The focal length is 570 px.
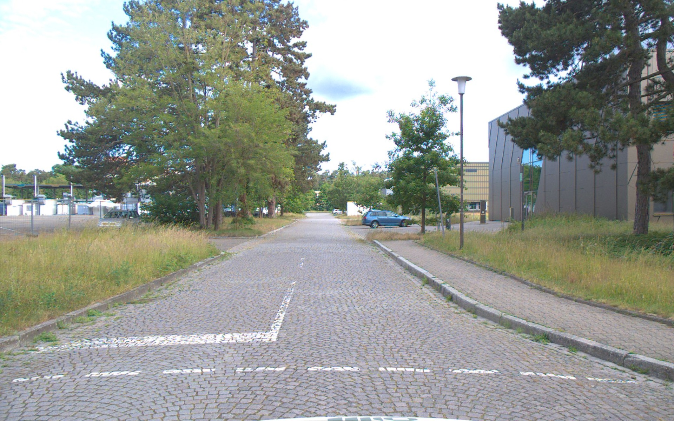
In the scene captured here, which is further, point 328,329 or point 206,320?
point 206,320

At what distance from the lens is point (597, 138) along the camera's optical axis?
59.6 feet

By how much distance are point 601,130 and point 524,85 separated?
475cm

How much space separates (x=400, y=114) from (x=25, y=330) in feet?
85.2

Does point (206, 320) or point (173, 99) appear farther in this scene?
point (173, 99)

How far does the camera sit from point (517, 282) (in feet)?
37.3

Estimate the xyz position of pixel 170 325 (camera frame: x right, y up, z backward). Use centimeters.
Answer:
(-238, -156, -783)

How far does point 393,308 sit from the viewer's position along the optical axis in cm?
921

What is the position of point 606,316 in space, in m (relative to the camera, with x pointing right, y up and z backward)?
(3.74, -1.48, -8.04)

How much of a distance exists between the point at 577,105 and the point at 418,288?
9516 mm

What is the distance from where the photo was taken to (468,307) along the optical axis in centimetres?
970

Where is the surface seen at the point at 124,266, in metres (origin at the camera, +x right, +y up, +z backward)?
(-4.30, -1.11, -11.18)

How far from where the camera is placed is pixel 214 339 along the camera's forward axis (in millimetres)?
6872

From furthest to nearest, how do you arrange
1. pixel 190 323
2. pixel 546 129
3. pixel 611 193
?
pixel 611 193
pixel 546 129
pixel 190 323

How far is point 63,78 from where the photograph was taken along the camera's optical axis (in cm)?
4022

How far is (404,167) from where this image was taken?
92.3 ft

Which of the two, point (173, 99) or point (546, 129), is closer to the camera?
point (546, 129)

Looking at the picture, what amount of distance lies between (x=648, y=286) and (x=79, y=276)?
9.57m

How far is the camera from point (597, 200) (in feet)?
119

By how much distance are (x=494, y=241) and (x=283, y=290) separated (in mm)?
8866

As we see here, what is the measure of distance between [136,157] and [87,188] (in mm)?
3655

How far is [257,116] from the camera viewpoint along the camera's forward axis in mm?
31542

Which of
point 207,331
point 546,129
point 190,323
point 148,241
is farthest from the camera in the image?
point 546,129
